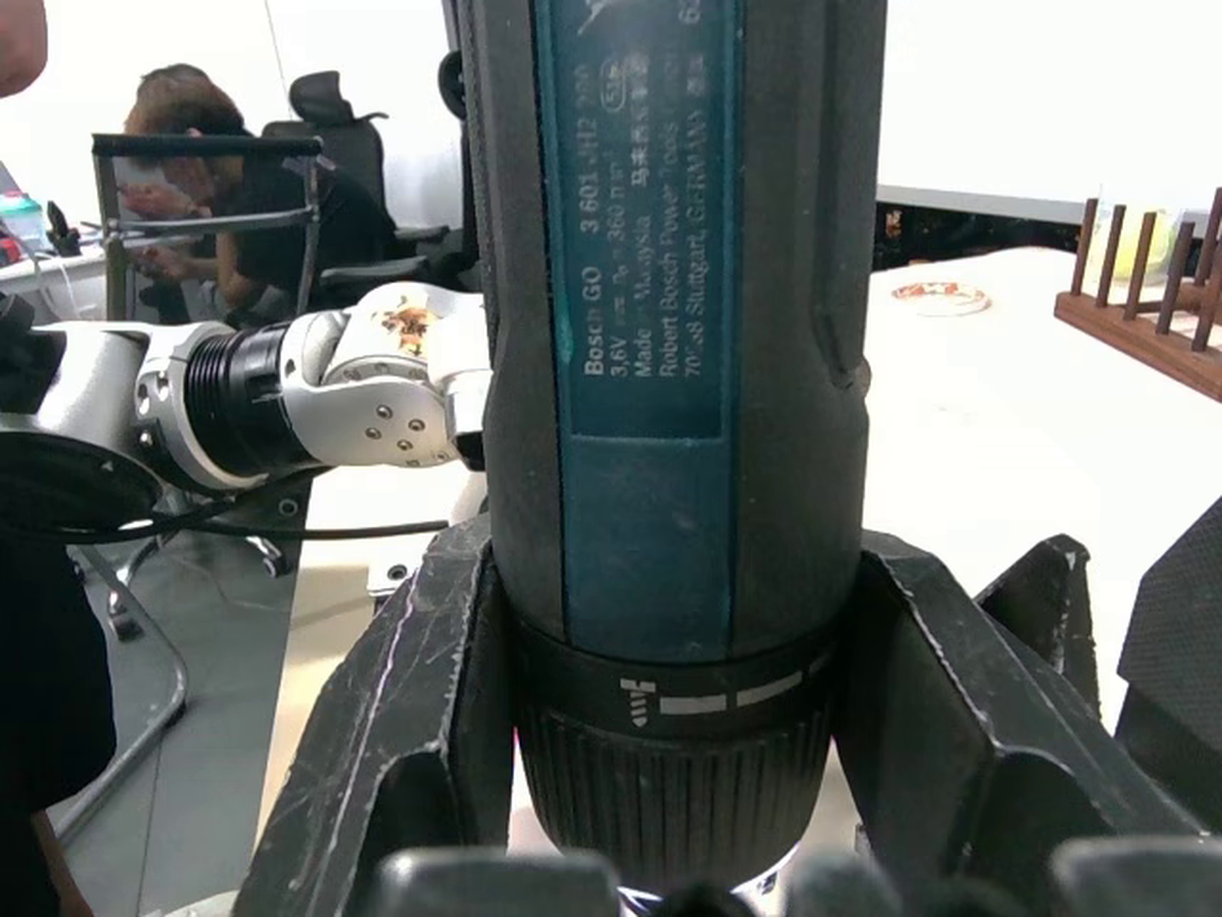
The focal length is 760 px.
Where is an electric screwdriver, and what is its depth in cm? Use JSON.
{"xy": [676, 167], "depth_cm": 5.7}
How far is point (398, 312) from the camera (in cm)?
26.6
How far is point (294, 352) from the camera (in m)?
0.263
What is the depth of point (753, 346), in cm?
6.0
